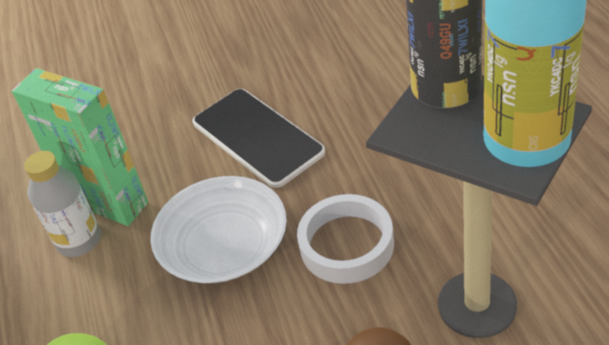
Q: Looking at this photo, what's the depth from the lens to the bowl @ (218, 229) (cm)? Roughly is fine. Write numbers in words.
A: ninety-two centimetres
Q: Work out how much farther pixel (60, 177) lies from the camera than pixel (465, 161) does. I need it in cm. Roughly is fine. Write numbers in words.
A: twenty-four centimetres
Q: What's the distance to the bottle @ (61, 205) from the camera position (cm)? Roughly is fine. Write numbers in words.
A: eighty-seven centimetres
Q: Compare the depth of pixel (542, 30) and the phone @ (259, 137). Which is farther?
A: the phone @ (259, 137)
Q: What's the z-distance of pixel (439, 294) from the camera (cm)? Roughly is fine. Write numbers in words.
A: eighty-two centimetres
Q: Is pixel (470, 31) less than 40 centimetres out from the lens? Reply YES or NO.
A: NO
